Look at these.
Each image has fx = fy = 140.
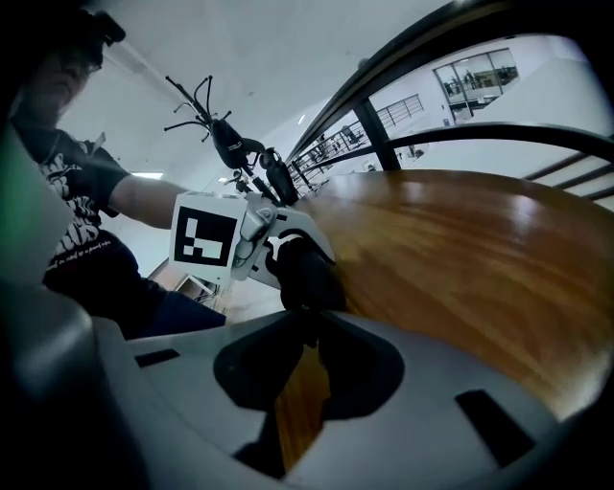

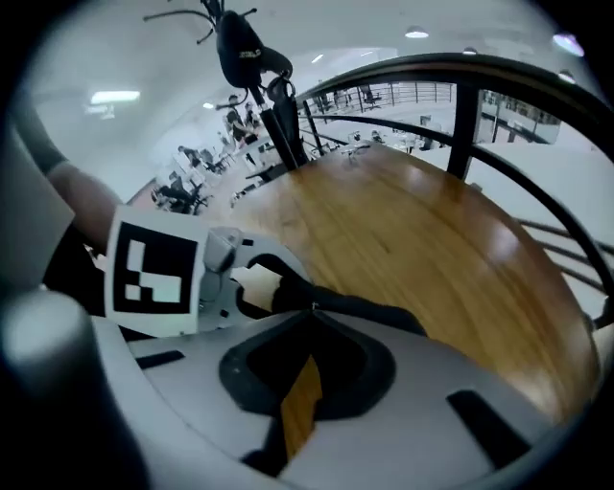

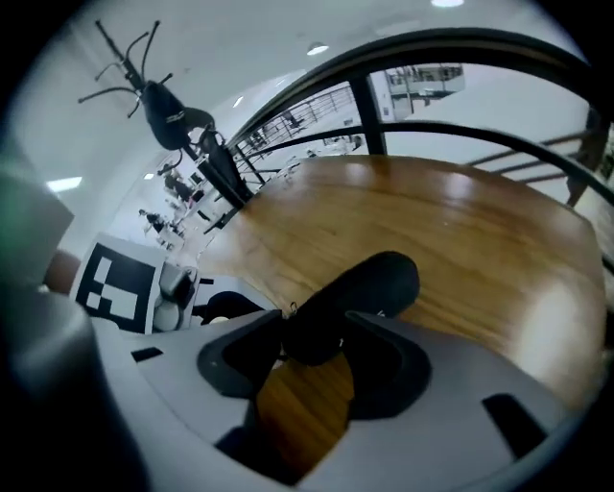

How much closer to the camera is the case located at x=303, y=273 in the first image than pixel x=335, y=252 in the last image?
84 mm

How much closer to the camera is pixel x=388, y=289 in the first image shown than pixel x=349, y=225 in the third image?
106 mm

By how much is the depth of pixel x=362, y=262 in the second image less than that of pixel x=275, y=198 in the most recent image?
241 mm

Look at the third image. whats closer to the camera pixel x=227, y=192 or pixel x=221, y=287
Pixel x=221, y=287

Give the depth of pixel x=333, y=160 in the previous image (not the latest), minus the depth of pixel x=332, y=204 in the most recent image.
159 mm

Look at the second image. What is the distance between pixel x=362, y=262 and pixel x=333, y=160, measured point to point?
409 mm

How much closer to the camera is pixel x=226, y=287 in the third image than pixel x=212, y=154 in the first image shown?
3197 mm

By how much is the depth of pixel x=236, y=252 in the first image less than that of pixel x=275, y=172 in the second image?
957 mm

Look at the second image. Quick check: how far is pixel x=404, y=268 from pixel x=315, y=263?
147 mm

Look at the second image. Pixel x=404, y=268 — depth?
195 mm

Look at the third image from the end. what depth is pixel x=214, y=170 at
3686 mm

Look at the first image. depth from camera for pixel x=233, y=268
163 mm

